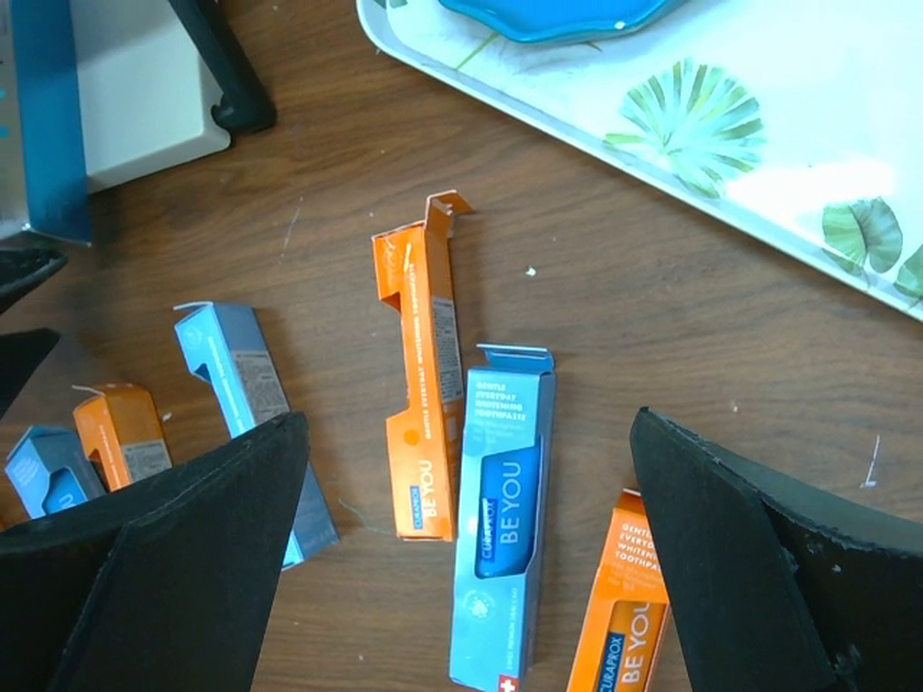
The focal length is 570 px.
Judging by the photo, is the orange toothpaste at pixel (120, 431) more to the left or more to the right than the orange carton at pixel (411, 253)? left
To be placed on the orange carton at pixel (411, 253), does the blue carton at pixel (511, 392) have to go down or up in the frame? up
Which horizontal direction in the frame leads the orange carton at pixel (411, 253) to the tray at pixel (767, 111)? right
From the camera's view, to reach the orange toothpaste at pixel (120, 431), which way must the blue carton at pixel (511, 392) travel horizontally? left
In this photo, which way must the orange carton at pixel (411, 253) travel vertically to reach the tray at pixel (767, 111): up or down? up
With respect to the picture, does the orange toothpaste at pixel (120, 431) head down or up to reach the tray at pixel (767, 111)? up
